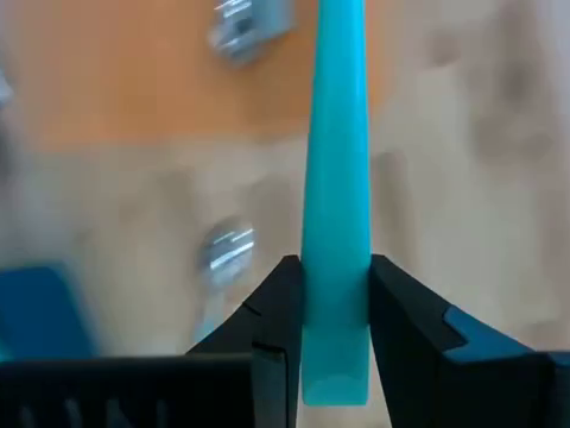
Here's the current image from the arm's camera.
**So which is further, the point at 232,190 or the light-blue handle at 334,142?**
The point at 232,190 is further.

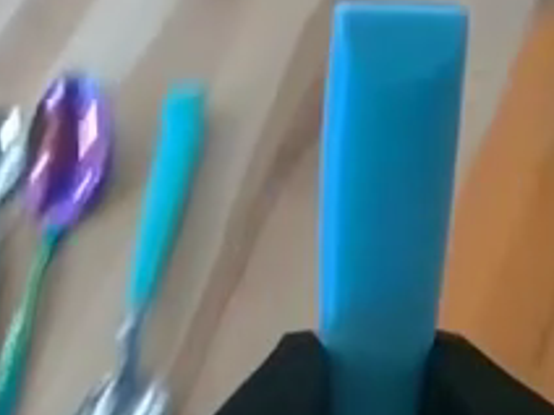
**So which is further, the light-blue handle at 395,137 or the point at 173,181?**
The point at 173,181 is further.

